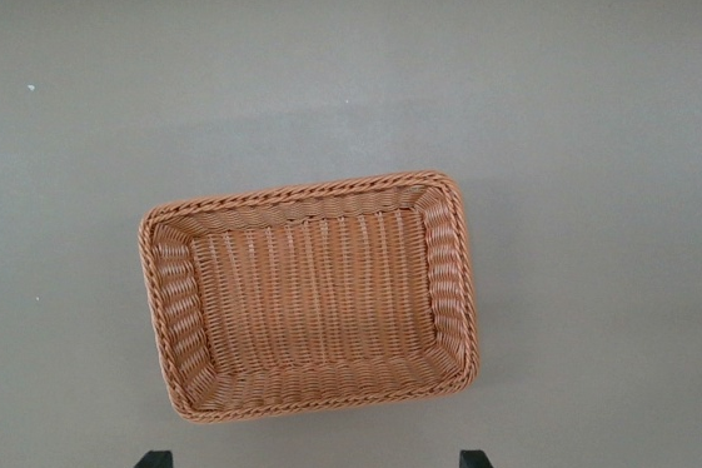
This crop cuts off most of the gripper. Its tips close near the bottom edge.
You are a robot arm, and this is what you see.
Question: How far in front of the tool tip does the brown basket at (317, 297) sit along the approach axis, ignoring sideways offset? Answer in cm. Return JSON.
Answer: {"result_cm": 40.6}

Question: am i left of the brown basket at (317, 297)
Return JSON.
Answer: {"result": false}

